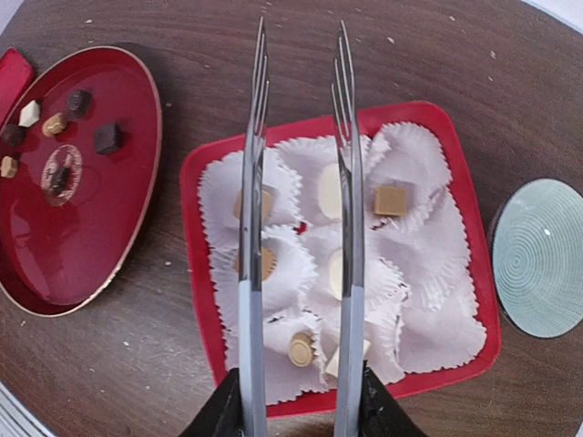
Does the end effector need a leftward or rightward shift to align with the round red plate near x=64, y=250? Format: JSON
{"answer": "left"}
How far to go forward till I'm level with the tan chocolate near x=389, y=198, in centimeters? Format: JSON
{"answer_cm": 13.8}
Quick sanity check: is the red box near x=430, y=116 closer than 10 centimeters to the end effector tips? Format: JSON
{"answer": false}
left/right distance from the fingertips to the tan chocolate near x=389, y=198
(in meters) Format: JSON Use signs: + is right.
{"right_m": 0.064}
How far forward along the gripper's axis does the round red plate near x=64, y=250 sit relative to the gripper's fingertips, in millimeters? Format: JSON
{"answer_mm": 157}
